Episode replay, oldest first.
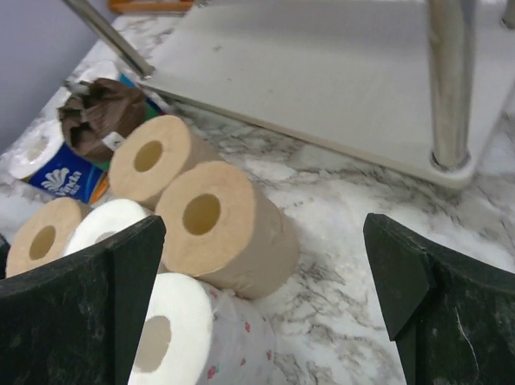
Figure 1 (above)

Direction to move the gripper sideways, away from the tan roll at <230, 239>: right.
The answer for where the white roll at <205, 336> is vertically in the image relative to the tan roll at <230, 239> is down.
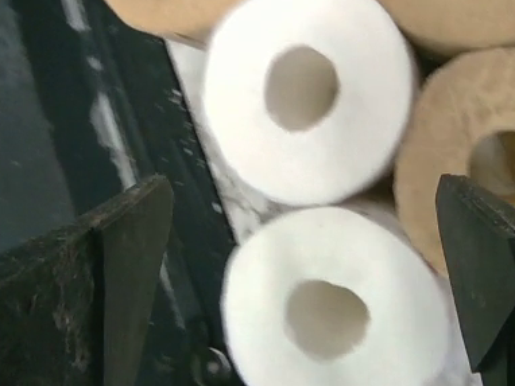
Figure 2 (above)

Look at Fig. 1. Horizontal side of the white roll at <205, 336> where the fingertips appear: right
